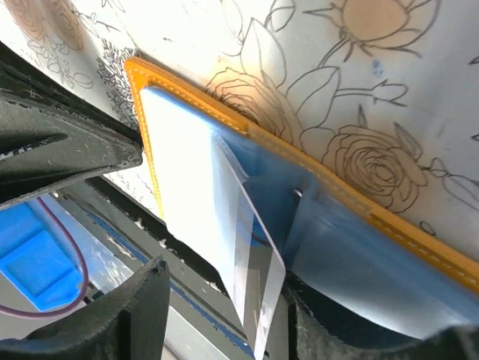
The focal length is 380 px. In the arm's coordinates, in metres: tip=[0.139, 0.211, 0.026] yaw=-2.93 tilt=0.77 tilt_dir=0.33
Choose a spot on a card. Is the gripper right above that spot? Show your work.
Card: at (253, 263)
Going straight down, the gripper lands at: (226, 250)
Offset right in the image ≈ 0.017 m
Offset up in the image ≈ 0.016 m (measured parallel to the ground, though from here the point appears below the landing spot)
Image right, in the arm's axes = (cos(yaw), sin(yaw)) = (cos(-2.93), sin(-2.93)) = (-0.978, -0.210)
Image up, in the arm's axes = (-sin(yaw), cos(yaw)) = (0.210, -0.978)
Move = offset right × image right + offset up × image up = 0.017 × (-0.978, -0.210) + 0.016 × (0.210, -0.978) = (-0.013, -0.019) m
Goal = tip + move = (0.139, 0.211) + (-0.013, -0.019) = (0.126, 0.192) m
Distance to move = √((-0.013)² + (-0.019)²) = 0.023 m
Lined up (within 0.02 m)? 0.023 ≥ 0.02, so no
